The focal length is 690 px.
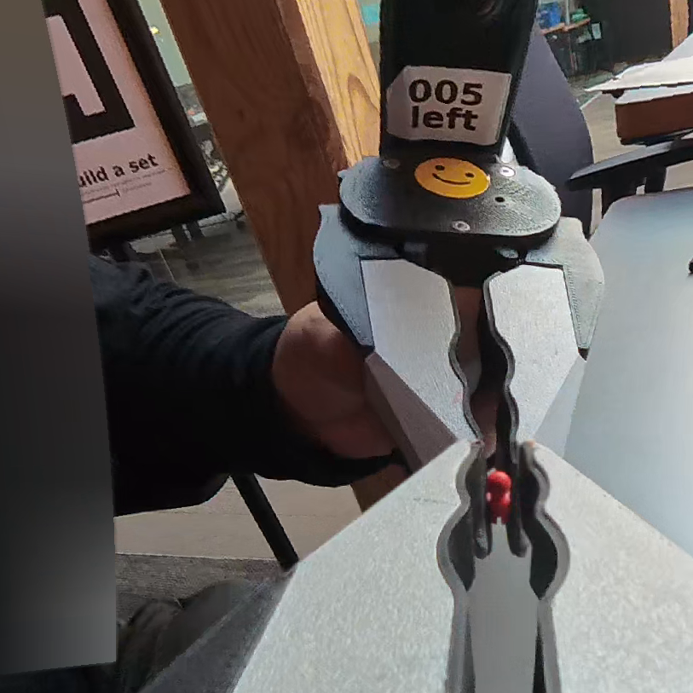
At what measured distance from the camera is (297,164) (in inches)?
39.65

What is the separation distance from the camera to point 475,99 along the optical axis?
248mm

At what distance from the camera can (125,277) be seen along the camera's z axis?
1.564 ft

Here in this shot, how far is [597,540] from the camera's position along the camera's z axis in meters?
0.094

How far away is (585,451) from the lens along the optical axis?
0.329 metres

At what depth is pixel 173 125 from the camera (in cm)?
79.1

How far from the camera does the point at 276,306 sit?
330.6 cm

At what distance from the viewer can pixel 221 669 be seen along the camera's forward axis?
79 millimetres

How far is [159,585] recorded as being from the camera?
62.22 inches
